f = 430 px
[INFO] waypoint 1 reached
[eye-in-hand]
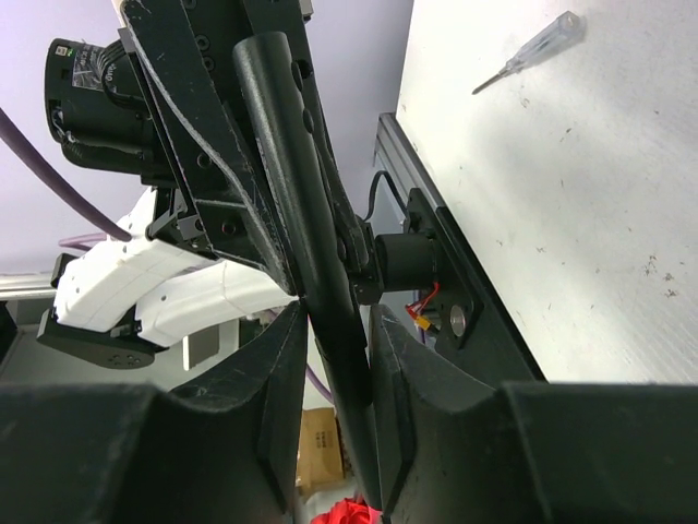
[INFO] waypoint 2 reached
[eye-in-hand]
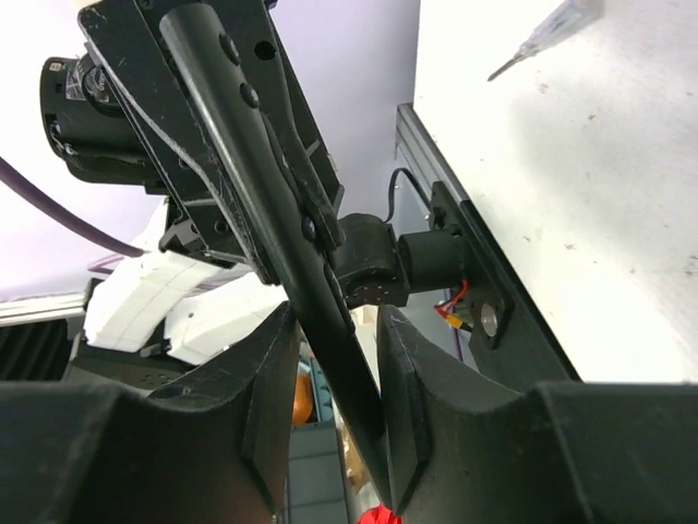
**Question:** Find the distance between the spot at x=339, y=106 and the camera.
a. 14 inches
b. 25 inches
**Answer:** b

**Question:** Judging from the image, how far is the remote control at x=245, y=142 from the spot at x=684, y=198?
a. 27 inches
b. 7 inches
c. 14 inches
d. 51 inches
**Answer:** b

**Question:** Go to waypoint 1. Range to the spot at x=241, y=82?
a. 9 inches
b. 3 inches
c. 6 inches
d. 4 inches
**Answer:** d

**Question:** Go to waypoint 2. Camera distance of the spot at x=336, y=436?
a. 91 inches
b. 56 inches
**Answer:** a

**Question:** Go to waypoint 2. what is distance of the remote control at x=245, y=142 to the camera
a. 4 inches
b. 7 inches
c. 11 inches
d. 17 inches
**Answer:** a

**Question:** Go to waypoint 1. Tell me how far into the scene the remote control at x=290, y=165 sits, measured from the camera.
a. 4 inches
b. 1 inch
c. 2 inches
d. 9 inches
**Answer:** a

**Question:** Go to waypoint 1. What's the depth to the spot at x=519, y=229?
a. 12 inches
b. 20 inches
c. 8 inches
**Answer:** a

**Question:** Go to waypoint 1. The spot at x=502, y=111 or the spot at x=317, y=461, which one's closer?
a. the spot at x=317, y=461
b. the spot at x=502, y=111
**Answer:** b

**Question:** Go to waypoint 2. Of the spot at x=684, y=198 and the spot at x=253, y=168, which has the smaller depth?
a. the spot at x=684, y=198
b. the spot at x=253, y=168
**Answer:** b

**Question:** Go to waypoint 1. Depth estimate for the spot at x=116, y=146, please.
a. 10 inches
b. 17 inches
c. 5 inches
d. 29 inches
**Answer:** a

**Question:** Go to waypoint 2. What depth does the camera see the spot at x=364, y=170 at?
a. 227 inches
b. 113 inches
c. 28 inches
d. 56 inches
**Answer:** c

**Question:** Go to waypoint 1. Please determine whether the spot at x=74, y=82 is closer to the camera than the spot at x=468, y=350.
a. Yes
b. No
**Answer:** a

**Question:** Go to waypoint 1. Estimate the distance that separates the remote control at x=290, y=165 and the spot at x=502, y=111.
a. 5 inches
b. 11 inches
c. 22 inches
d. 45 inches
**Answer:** b

